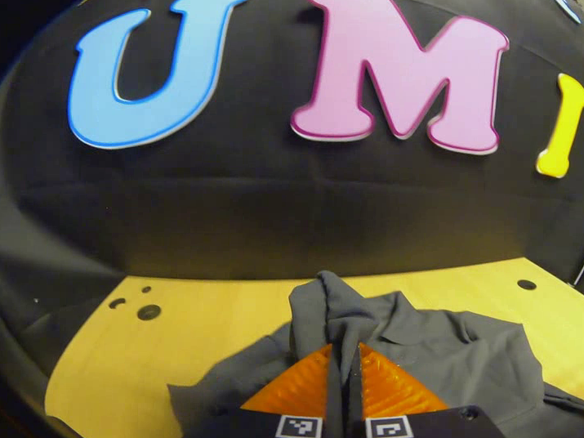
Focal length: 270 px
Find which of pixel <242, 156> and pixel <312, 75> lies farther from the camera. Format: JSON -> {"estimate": "pixel <242, 156>"}
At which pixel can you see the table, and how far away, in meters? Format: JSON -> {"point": [216, 324], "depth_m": 0.410}
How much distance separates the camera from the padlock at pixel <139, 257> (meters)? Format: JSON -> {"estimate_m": null}
